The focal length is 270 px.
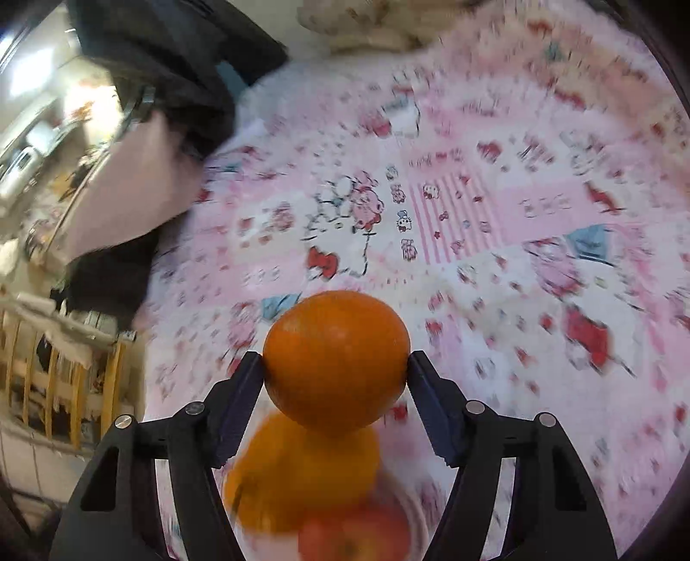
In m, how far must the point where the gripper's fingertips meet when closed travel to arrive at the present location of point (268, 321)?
0.174

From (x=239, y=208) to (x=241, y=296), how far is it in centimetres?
14.7

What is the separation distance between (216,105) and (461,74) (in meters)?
0.499

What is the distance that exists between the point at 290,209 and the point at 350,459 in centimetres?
29.4

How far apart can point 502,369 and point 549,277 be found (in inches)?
3.42

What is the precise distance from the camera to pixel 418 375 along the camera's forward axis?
9.8 cm

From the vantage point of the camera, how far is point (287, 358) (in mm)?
103

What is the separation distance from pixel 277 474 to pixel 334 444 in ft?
0.118

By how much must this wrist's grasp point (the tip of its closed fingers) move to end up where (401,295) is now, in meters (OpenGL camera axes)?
(0.060, 0.029, -0.107)

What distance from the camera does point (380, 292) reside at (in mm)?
247

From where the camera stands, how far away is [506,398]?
15.9cm

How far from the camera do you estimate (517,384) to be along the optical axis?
0.158 m

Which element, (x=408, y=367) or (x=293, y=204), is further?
(x=293, y=204)

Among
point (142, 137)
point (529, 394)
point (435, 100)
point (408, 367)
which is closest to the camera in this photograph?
point (408, 367)

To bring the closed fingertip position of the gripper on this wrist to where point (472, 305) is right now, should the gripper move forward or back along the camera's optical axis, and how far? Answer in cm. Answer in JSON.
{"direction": "forward", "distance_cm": 7.1}

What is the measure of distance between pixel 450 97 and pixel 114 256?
0.573 meters

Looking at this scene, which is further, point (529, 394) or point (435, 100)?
point (435, 100)

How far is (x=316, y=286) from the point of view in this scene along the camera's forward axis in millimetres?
281

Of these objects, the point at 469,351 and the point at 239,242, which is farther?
the point at 239,242

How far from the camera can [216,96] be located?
0.429 metres

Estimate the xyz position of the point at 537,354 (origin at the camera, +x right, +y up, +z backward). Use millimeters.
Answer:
(157, -52, -156)

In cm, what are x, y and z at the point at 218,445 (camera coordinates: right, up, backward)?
(-3.4, -4.7, -6.4)

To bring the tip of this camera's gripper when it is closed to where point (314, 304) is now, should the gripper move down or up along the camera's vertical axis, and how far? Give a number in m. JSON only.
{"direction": "up", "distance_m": 0.029}

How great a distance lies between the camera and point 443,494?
14.7cm

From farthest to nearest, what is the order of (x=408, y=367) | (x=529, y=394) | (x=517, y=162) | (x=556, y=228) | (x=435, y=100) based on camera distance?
1. (x=435, y=100)
2. (x=517, y=162)
3. (x=556, y=228)
4. (x=529, y=394)
5. (x=408, y=367)

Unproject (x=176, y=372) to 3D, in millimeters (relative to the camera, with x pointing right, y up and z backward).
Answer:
(-222, -121, -314)

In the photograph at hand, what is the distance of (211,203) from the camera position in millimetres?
407
